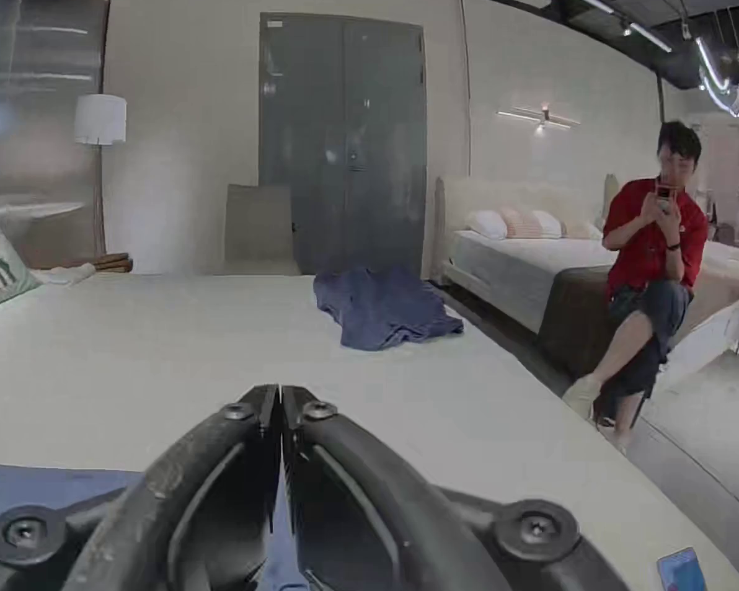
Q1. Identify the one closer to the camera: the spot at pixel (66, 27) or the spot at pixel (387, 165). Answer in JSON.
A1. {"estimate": "spot at pixel (66, 27)"}

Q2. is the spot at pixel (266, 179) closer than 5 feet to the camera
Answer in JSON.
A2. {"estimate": false}

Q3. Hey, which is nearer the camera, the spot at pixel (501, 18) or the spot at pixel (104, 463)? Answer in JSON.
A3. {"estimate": "spot at pixel (104, 463)"}

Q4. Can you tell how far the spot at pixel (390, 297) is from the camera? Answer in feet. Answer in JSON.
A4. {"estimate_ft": 3.4}

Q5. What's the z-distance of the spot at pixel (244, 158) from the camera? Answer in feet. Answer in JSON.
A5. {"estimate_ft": 8.2}

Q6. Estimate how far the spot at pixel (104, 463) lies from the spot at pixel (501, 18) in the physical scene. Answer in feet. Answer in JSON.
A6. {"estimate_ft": 13.5}

